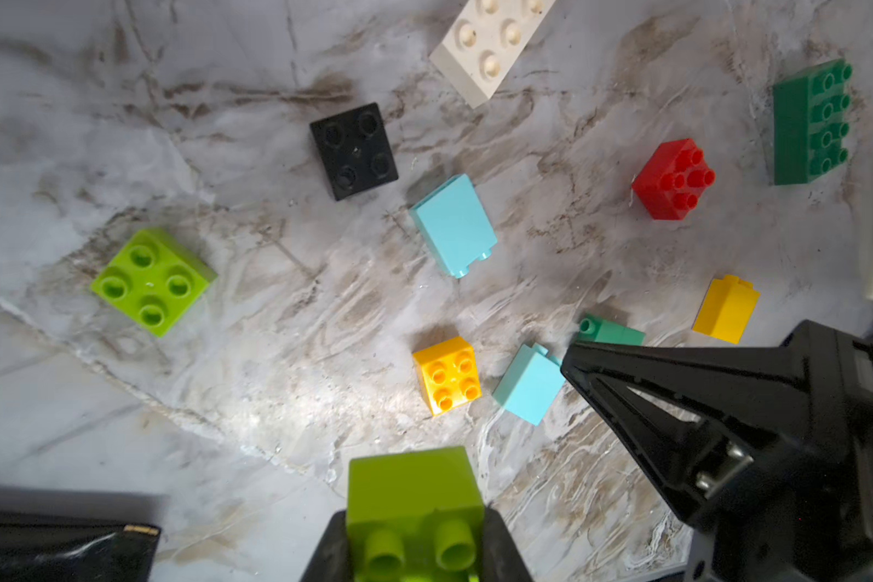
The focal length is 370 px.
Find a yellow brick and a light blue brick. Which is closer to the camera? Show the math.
Yellow brick: at (728, 306), depth ~ 26.4 cm
Light blue brick: at (450, 218), depth ~ 18.8 cm
Compare the depths: 18.8 < 26.4
Closer to the camera: light blue brick
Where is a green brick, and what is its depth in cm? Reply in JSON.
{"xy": [155, 279], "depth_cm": 15.4}
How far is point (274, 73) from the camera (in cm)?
16.4
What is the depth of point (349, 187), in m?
0.163
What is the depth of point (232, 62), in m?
0.159
